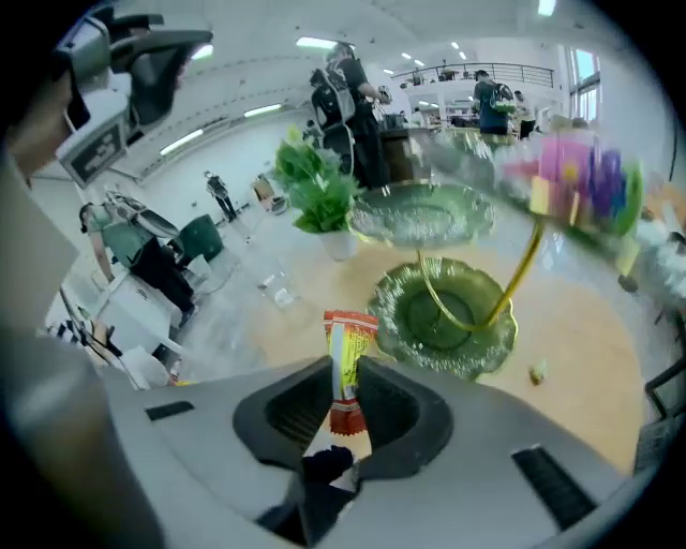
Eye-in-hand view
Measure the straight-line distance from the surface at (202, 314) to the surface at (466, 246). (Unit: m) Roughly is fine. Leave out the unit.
2.3
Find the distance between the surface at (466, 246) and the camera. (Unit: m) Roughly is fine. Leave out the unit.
1.0
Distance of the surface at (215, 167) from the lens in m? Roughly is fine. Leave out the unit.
3.5
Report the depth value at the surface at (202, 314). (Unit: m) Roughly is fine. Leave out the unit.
1.2
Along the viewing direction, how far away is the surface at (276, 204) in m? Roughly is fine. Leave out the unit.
2.8
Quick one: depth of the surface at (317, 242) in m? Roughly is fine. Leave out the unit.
1.5
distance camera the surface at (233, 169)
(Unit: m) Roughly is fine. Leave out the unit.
3.9
